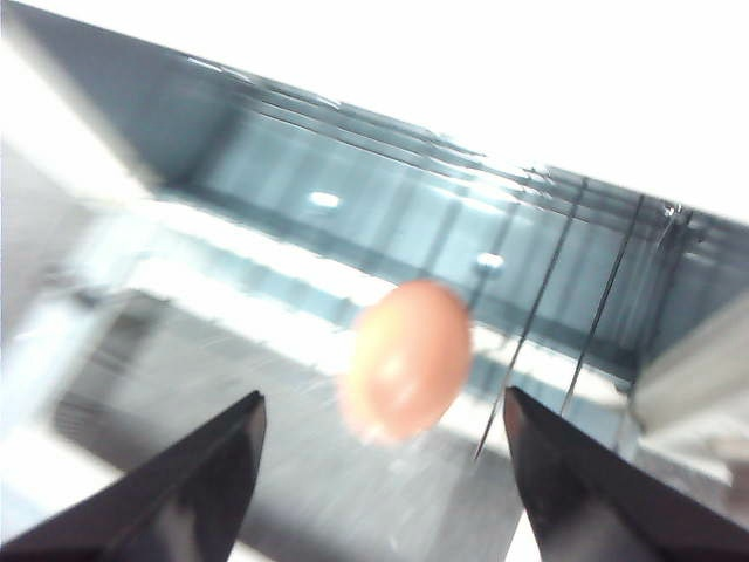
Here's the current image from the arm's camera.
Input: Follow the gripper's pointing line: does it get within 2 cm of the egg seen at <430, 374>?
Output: No.
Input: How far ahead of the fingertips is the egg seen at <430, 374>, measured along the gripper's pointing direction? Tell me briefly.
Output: Approximately 6.8 cm.
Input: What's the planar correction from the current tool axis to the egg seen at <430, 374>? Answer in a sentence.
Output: Shift 1.7 cm right and 3.3 cm down.
